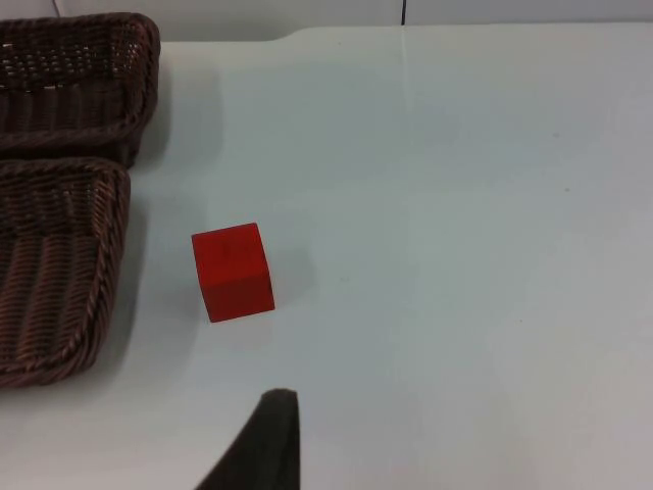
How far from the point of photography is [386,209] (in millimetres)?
535

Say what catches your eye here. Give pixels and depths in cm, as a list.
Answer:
- red cube (232,272): 43.2 cm

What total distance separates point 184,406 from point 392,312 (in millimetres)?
163

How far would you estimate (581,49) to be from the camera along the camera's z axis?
2.246 feet

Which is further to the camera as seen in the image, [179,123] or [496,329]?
[179,123]

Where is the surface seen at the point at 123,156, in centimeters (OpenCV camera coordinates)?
(-17.1, -9.0, 53.3)

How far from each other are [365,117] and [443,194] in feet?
0.415

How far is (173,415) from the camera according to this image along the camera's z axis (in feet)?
1.363

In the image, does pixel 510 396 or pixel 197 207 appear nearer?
pixel 510 396

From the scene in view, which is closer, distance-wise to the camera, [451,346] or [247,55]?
[451,346]

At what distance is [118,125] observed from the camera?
1.646 ft

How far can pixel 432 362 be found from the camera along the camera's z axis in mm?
437

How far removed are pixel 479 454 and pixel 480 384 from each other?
50 millimetres

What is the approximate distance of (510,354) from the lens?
0.441 meters

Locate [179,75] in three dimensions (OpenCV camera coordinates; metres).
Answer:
(-0.156, -0.201, 0.670)

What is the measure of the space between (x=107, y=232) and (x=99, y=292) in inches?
2.04

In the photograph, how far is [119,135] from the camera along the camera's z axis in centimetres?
49.8

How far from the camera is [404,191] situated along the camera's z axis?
0.549 m
